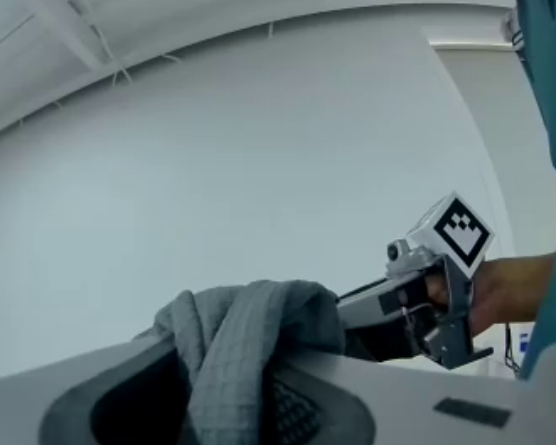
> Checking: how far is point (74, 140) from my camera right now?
136.4 cm, roughly.
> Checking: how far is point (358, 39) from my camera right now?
137.6 cm, roughly.
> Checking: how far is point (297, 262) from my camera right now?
115.0 cm, roughly.
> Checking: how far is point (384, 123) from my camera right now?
125.6 cm, roughly.
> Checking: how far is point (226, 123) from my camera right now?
130.9 cm, roughly.
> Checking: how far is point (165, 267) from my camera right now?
116.5 cm, roughly.
